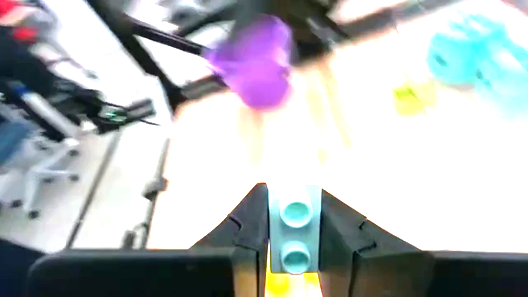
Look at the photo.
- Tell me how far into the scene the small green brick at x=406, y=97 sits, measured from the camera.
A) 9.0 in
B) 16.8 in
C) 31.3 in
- B) 16.8 in
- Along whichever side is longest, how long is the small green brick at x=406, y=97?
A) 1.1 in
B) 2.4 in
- B) 2.4 in
